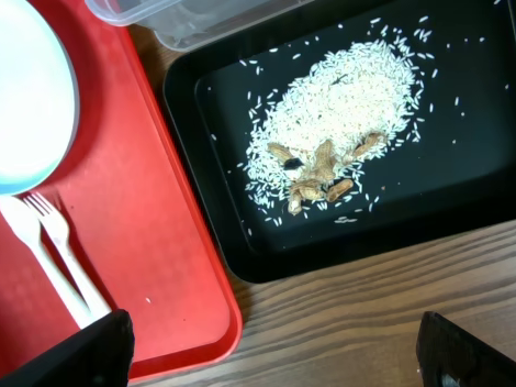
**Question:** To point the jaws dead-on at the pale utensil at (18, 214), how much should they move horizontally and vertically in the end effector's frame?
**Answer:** 25.0 centimeters left, then 8.7 centimeters down

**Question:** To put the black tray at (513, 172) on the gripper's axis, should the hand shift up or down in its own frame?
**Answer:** down

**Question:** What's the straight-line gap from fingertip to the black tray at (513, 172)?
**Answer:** 27.0 centimeters

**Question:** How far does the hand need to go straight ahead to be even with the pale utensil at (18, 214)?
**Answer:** 23.1 centimeters

